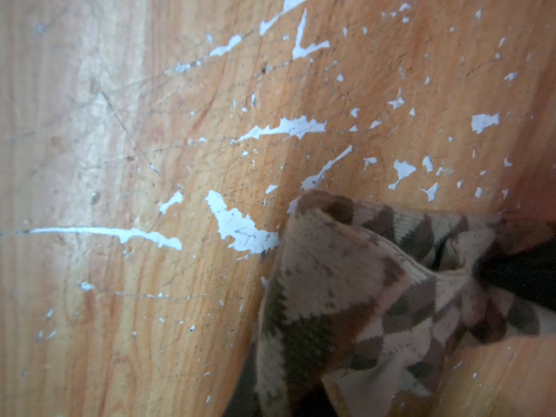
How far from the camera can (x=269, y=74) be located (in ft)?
0.296

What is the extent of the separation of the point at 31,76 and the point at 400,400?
0.824 ft

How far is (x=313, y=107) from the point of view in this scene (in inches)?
3.85

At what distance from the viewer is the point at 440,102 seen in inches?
4.47

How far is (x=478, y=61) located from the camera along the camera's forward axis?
11.3cm

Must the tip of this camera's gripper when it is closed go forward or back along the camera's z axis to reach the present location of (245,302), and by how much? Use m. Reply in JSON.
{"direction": "forward", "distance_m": 0.018}

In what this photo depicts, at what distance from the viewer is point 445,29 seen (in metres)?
0.104

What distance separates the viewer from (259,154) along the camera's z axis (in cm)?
9.7

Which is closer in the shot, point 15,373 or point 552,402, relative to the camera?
point 15,373

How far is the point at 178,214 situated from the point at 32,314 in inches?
2.53

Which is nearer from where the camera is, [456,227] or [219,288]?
[219,288]

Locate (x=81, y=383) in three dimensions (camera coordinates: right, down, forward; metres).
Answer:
(-0.084, 0.071, 0.102)

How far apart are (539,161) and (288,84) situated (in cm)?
16.7

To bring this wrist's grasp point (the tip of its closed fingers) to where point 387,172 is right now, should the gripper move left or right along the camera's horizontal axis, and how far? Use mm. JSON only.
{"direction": "right", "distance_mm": 55}

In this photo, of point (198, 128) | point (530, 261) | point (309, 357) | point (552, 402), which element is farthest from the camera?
point (552, 402)

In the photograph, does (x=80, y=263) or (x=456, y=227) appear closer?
(x=80, y=263)

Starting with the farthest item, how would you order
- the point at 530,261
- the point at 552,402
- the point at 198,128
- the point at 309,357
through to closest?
the point at 552,402, the point at 530,261, the point at 198,128, the point at 309,357

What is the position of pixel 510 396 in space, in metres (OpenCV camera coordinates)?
(0.207, 0.156, 0.211)

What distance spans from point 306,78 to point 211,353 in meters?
0.126

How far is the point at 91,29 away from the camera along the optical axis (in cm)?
7.3

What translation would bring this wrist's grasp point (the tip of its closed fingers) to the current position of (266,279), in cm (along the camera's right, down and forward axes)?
(-0.5, -1.6, 1.7)

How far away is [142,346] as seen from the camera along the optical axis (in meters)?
0.105

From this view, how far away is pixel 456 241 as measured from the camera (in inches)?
4.95

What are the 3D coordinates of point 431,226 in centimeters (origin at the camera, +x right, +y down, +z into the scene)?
(8.0, 0.9, 12.2)

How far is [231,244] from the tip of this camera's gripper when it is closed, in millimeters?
39

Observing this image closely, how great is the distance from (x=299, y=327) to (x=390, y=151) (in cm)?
8.8
